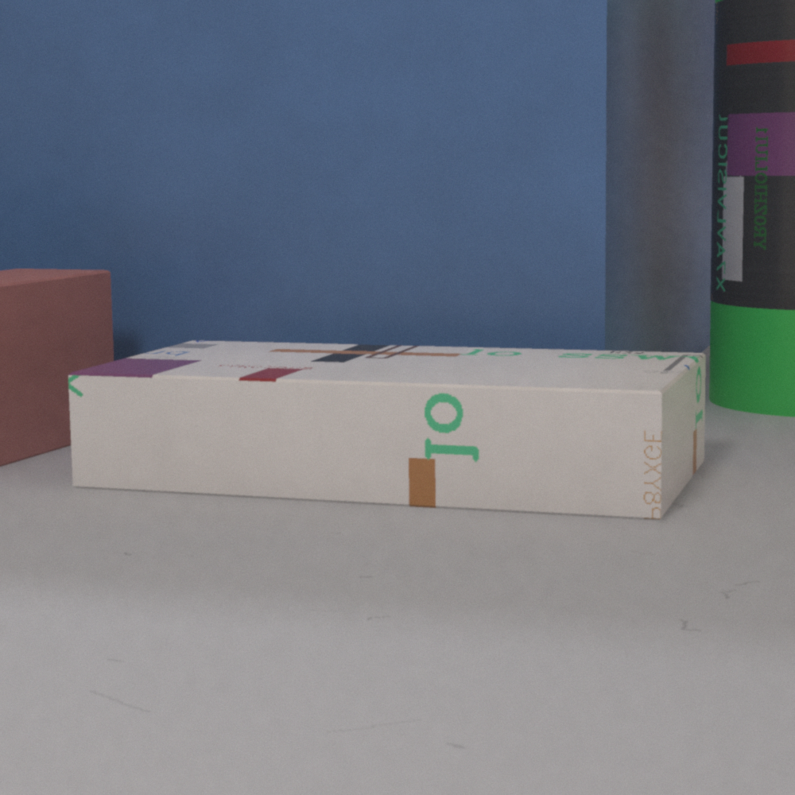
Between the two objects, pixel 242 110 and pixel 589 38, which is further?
pixel 242 110

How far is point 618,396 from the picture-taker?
0.45 metres

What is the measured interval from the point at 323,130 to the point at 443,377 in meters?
0.16

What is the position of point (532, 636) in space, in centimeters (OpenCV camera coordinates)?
(2.8, 5.0, 34.5)

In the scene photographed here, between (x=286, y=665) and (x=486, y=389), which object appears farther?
(x=486, y=389)

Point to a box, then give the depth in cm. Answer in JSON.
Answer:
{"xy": [396, 425], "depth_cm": 46.9}

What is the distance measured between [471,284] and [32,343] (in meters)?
0.15

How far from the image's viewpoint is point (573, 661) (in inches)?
12.91

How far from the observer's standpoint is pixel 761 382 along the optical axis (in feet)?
2.05

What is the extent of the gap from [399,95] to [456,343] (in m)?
0.09

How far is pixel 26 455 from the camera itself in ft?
1.81

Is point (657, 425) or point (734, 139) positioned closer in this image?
point (657, 425)

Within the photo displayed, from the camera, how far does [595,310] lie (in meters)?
0.58

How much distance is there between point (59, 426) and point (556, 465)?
0.645 feet

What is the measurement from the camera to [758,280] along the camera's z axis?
621mm

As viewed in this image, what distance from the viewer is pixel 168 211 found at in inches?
24.46

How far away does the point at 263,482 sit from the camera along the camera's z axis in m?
0.48

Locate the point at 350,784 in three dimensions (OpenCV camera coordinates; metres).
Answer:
(-0.007, 0.062, 0.265)
